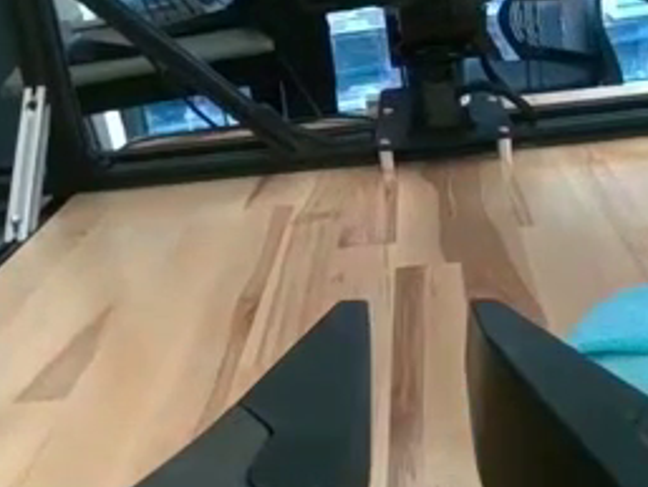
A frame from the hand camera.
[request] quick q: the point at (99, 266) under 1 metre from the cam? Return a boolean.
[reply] true
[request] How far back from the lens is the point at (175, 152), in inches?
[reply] 33.0 inches
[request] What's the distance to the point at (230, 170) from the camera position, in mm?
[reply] 796 millimetres
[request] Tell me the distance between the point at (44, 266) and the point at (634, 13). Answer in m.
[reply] 3.490 metres
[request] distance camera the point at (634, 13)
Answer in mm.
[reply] 3567 millimetres
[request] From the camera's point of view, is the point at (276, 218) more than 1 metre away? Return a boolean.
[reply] false
